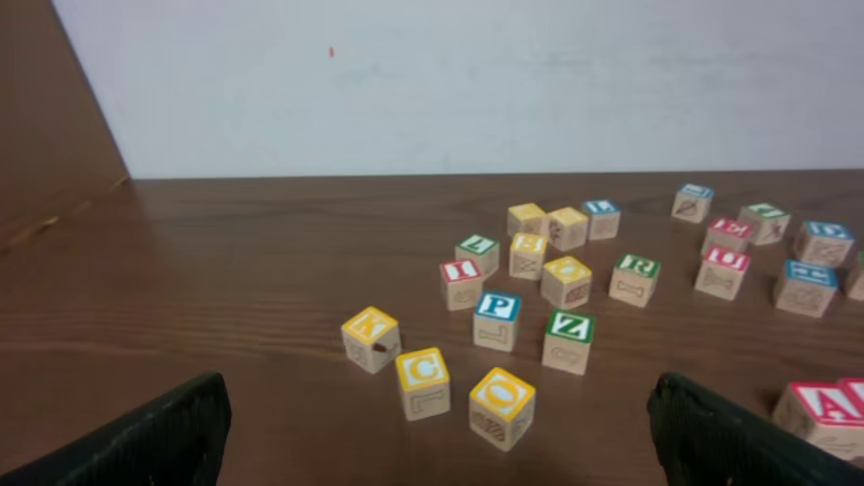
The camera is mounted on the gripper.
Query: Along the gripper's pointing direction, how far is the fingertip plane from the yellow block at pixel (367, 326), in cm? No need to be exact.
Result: 19 centimetres forward.
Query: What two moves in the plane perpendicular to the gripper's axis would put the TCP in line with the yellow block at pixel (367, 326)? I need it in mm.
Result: In the gripper frame, pointing the fingers straight at the yellow block at pixel (367, 326) calls for a shift of 48 millimetres to the left and 120 millimetres down.
